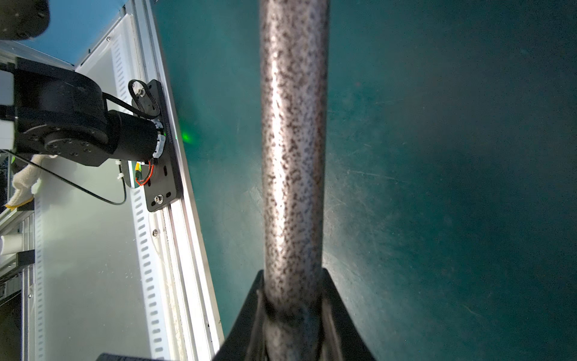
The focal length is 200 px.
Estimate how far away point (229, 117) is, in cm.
27.6
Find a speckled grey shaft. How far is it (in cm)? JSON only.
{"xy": [293, 20], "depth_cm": 6.1}
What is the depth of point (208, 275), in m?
0.267
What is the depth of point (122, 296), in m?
0.332
